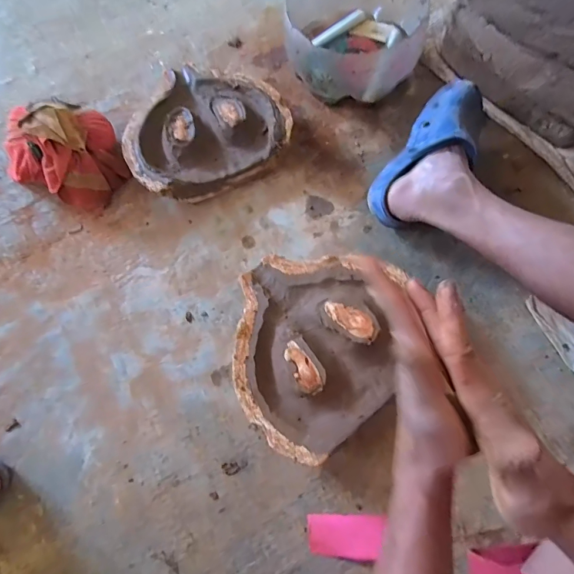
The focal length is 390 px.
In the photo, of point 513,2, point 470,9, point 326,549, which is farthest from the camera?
point 470,9

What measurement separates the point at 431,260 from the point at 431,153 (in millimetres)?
157

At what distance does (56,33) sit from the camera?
82.0 centimetres

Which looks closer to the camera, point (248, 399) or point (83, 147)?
point (248, 399)

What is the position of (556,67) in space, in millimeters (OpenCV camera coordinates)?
(378, -308, 546)

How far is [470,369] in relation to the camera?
263 millimetres

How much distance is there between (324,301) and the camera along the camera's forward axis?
1.769ft

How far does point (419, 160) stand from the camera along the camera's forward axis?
0.563 metres

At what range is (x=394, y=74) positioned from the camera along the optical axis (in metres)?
0.654

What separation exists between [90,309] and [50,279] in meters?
0.093

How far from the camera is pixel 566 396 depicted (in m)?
0.526

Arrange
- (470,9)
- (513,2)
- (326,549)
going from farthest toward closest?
(470,9) → (513,2) → (326,549)

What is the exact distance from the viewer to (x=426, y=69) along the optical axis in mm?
728

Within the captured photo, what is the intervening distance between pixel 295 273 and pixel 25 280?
44.5cm

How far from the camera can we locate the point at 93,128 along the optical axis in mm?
656

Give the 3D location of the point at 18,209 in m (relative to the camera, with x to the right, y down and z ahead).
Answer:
(-0.470, -0.135, 0.681)

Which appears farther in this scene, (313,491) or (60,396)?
(60,396)

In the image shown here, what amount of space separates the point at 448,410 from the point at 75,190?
651mm

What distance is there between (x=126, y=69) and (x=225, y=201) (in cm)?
37.8

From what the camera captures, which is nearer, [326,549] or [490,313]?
[326,549]

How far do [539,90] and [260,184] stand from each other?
0.454 meters

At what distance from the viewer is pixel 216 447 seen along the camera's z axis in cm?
54.0

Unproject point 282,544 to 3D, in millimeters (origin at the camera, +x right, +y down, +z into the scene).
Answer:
(-6, 326, 493)
